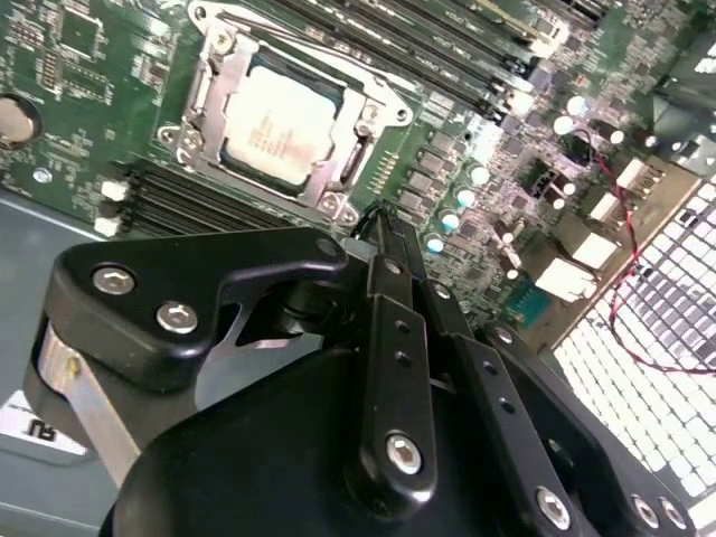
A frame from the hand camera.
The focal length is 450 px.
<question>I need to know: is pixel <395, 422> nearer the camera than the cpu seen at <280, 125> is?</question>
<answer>Yes</answer>
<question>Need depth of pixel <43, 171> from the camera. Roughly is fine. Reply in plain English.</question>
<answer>Around 22 centimeters.</answer>
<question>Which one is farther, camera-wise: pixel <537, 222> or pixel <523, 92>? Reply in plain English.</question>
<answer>The farther one is pixel <537, 222>.</answer>
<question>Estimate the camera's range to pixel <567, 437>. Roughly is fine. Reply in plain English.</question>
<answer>Estimated at 10 centimeters.</answer>
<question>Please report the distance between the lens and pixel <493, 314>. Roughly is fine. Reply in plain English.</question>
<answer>I'd estimate 26 centimeters.</answer>
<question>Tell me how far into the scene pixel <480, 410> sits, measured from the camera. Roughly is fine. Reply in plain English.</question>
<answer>Approximately 8 centimeters.</answer>
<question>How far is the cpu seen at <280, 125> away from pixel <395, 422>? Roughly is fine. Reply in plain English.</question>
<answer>Straight line: 16 centimeters.</answer>
